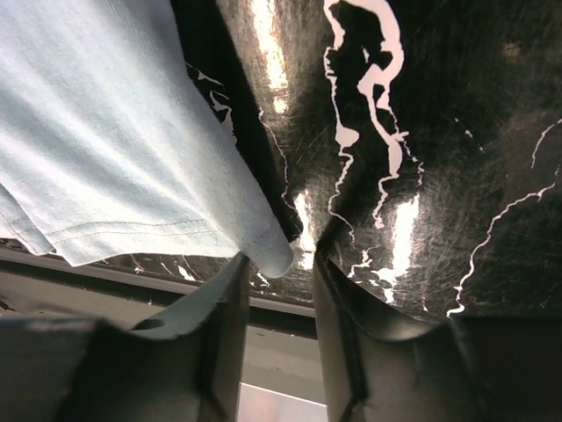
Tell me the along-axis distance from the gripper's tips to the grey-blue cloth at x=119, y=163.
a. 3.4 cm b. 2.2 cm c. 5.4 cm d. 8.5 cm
b
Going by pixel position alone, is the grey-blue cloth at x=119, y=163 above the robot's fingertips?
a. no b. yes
b
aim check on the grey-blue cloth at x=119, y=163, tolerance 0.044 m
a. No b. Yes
a
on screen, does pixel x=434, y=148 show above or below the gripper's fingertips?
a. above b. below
a
